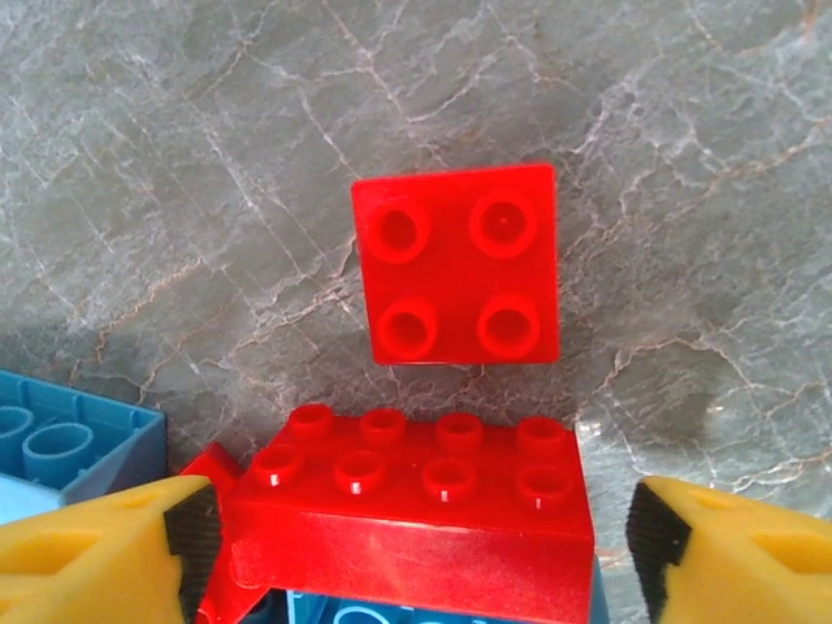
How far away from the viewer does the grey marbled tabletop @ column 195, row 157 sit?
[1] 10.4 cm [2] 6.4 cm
[1] 10.4 cm
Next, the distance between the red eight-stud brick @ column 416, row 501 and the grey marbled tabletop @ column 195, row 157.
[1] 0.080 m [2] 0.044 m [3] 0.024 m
[1] 0.080 m
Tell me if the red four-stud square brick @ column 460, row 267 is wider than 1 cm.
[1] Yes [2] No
[1] Yes
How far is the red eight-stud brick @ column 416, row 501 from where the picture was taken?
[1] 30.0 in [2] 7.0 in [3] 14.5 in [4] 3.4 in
[4] 3.4 in
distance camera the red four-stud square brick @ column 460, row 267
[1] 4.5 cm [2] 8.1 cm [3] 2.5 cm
[2] 8.1 cm
